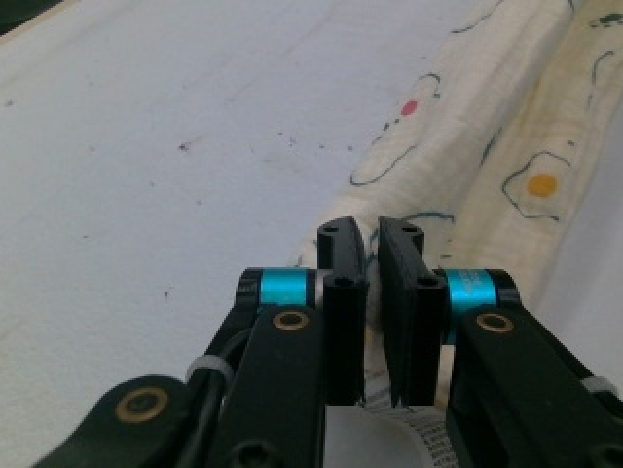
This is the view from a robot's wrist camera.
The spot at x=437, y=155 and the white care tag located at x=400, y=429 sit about 8 centimeters from each other.
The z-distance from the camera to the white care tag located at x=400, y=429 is 10 centimeters.
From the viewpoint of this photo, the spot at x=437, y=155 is 13 centimeters away.
